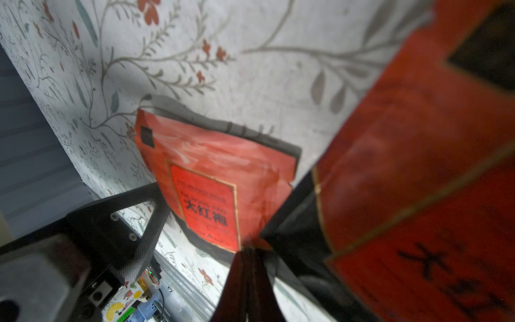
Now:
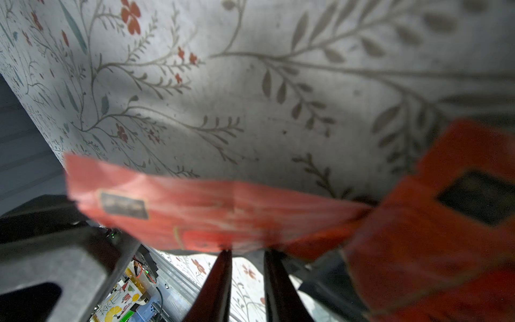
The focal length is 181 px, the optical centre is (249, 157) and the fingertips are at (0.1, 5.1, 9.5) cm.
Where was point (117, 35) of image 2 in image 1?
[132, 25]
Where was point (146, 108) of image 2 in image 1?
[160, 108]
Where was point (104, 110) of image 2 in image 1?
[114, 108]
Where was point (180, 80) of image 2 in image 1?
[202, 79]
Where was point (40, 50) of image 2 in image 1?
[50, 42]
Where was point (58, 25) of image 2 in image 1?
[69, 15]
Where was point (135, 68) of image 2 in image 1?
[150, 63]
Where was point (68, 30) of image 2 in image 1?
[79, 21]
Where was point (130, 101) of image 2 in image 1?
[142, 99]
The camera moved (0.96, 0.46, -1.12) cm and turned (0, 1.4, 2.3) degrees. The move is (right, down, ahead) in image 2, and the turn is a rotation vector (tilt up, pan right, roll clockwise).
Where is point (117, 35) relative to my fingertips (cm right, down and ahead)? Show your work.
Same point in image 1: (132, 25)
Lens distortion: small
With the camera's turn undone = (132, 25) rotated by (0, -1.4, -2.3) degrees = (120, 28)
Disparity in y = 28 - 35 = -7 px, too small to triangulate
Depth by eye ≈ 8.8 cm
Right of the camera ≈ -6.5 cm
Down from the camera ≈ -5.6 cm
From the fingertips = (right, down, depth) - fingertips = (-6.5, -5.6, 8.8) - (0.1, 5.1, 9.5) = (-6.6, -10.7, -0.7) cm
Is that point where the fingertips would close? no
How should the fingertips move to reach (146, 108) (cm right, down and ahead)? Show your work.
Same point in image 1: (160, 108)
Lens distortion: small
With the camera's turn undone = (160, 108) rotated by (0, -1.4, -2.3) degrees = (153, 111)
Disparity in x = 153 - 146 = 7 px, too small to triangulate
Depth by eye ≈ 10.2 cm
Right of the camera ≈ -5.8 cm
Down from the camera ≈ -2.6 cm
From the fingertips = (right, down, depth) - fingertips = (-5.8, -2.6, 10.2) - (0.1, 5.1, 9.5) = (-5.9, -7.7, 0.7) cm
Is that point where the fingertips would close? no
